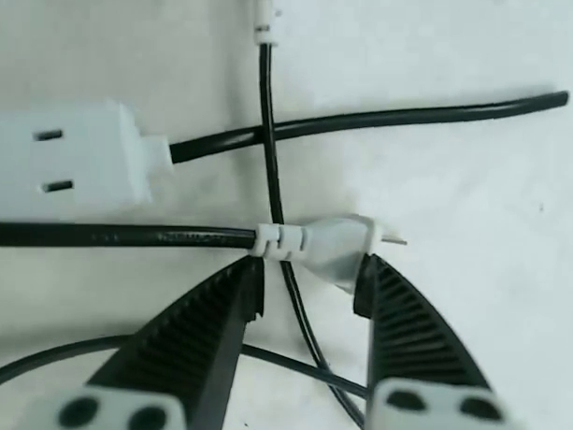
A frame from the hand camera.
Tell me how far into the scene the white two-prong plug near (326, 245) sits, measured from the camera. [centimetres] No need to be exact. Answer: 13 cm
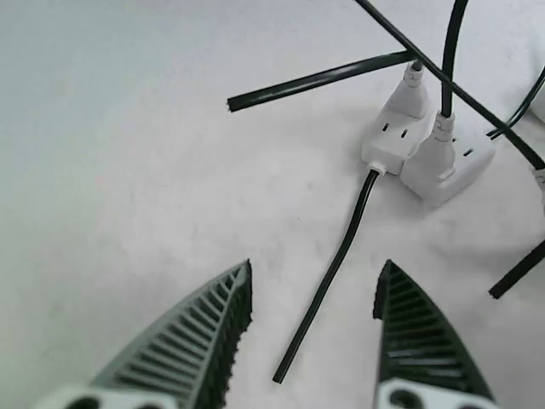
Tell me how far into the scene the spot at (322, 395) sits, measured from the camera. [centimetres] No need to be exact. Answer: 19 cm
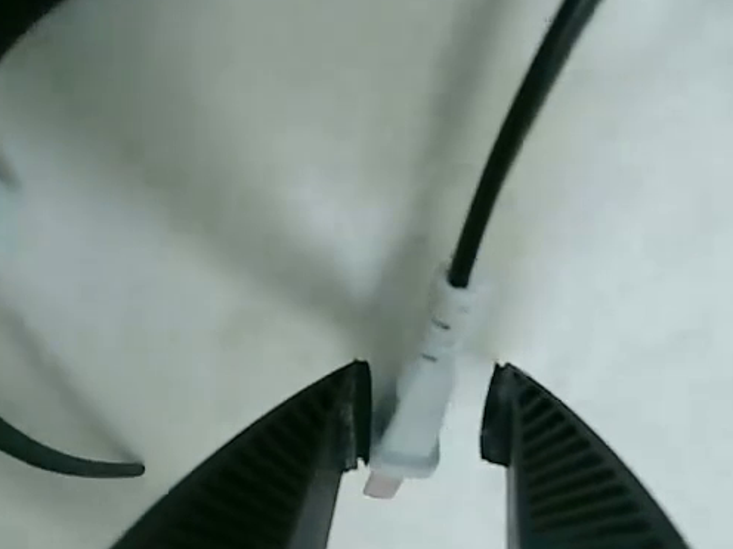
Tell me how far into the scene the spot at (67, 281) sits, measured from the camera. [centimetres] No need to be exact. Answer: 14 cm
